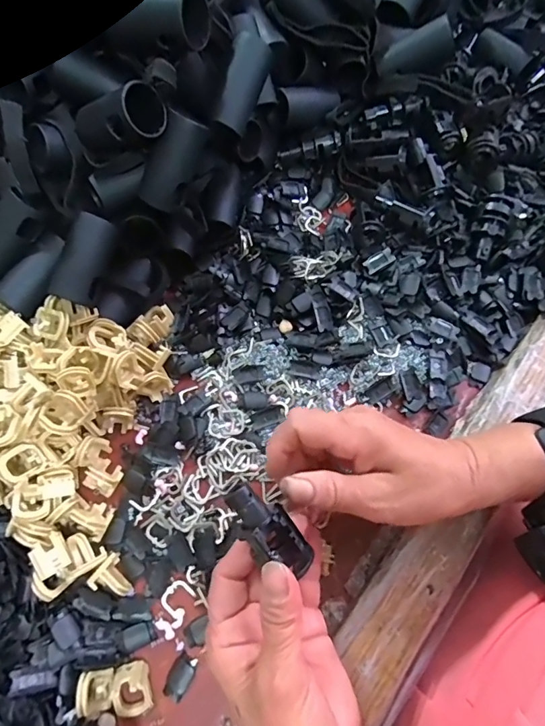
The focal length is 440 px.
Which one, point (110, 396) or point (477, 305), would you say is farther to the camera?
point (477, 305)

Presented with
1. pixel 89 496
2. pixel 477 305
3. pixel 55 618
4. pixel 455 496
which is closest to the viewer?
pixel 455 496

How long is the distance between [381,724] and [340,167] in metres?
0.409

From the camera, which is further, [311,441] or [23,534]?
[23,534]

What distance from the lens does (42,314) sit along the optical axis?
1.007 feet

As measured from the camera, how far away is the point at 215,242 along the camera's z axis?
0.362m

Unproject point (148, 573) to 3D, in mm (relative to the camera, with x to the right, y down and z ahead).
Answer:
(-81, 138, 289)

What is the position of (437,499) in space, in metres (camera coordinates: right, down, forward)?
(0.087, 0.072, 0.234)

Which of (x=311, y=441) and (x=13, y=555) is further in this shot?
(x=13, y=555)

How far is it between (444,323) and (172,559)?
0.261 m

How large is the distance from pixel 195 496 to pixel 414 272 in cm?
23.5

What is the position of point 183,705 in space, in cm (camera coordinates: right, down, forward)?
(-5.3, 20.5, 26.4)

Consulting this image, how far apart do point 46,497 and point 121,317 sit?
0.432 feet

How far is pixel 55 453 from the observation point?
0.973ft

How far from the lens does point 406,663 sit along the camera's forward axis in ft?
0.859

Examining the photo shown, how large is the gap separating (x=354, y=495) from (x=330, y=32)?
359mm

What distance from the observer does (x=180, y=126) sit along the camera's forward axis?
28.0 cm

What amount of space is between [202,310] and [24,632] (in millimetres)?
237

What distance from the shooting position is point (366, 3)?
350 millimetres

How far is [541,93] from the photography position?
433 millimetres

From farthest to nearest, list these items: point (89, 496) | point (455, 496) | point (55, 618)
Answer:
point (89, 496) > point (55, 618) > point (455, 496)

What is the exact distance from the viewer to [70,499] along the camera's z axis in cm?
28.7

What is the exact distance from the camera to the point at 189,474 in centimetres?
31.2
